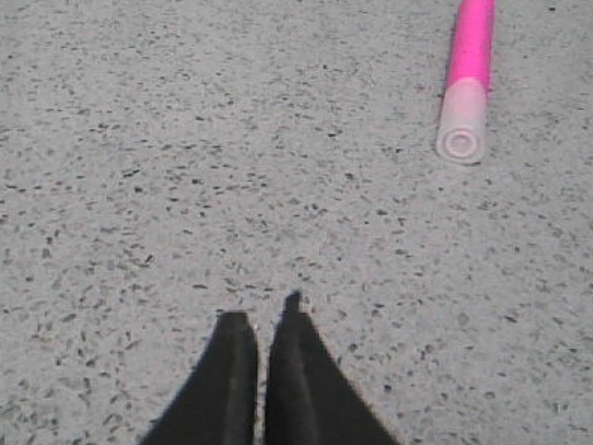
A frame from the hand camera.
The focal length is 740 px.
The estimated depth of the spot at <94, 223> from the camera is twenty centimetres.
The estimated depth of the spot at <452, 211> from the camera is twenty-three centimetres.
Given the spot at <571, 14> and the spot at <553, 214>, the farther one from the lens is the spot at <571, 14>.
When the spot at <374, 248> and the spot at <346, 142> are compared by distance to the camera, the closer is the spot at <374, 248>.
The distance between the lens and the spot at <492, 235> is twenty-two centimetres.
